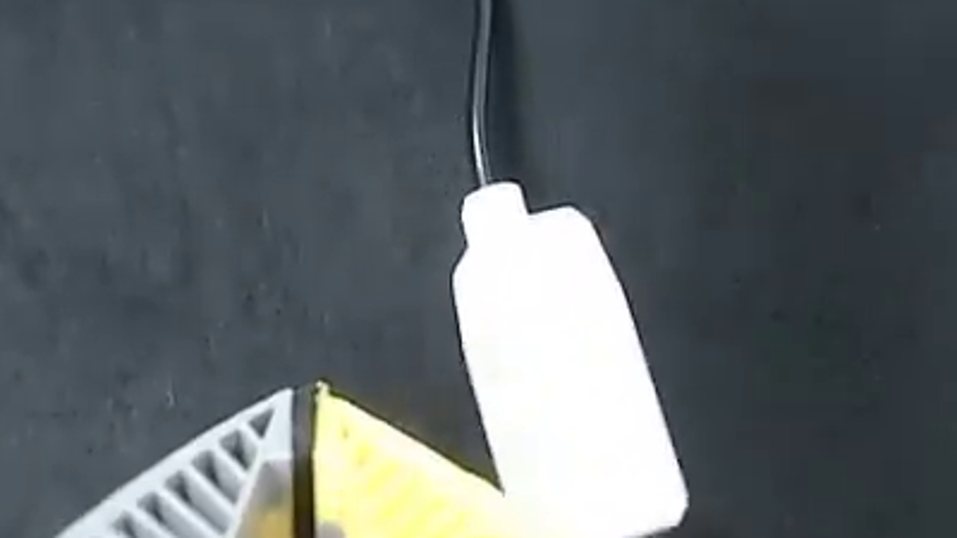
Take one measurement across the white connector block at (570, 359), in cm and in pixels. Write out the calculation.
True size: about 2.6 cm
Edge pixels: (475, 390), (637, 339)
Size in the image = sqrt((637 - 475)^2 + (390 - 339)^2) = 170 px
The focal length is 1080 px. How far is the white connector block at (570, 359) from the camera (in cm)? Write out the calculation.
Depth = focal length * true size / size in the image = 1080 * 2.6 / 170 = 16.5 cm
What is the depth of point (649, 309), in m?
0.190
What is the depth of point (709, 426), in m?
0.185
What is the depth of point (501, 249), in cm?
16.9
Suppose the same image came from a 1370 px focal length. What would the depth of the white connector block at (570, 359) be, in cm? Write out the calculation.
Depth = focal length * true size / size in the image = 1370 * 2.6 / 170 = 21.0 cm
